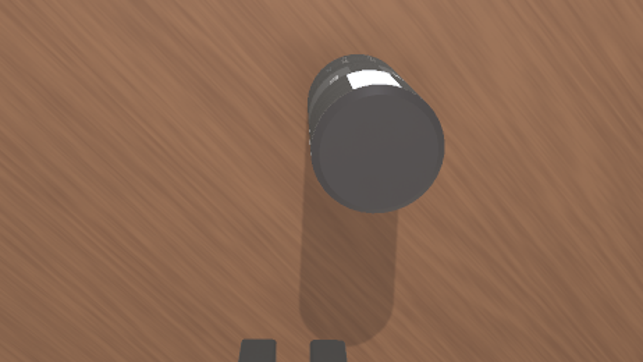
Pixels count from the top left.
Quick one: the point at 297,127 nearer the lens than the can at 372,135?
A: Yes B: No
B
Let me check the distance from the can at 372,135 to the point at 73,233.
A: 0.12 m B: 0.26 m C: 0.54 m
B
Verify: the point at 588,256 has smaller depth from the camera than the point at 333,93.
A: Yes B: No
B
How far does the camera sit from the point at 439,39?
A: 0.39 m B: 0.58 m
A
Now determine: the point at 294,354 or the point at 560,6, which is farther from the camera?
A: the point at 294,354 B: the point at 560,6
A
